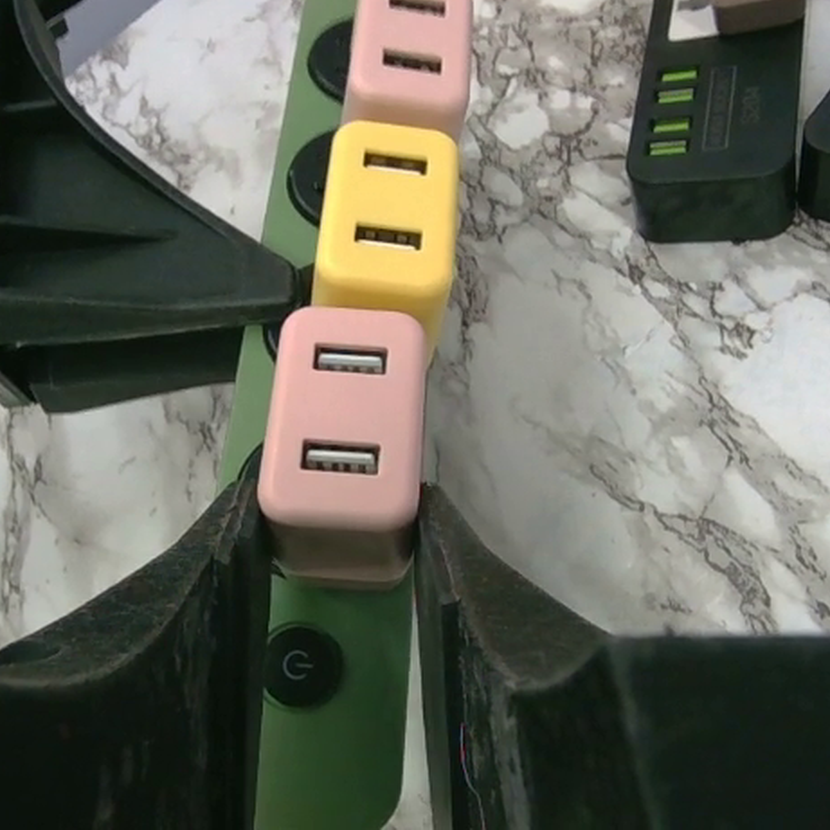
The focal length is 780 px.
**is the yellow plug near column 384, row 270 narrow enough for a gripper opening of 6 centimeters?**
yes

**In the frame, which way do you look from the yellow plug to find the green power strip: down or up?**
down

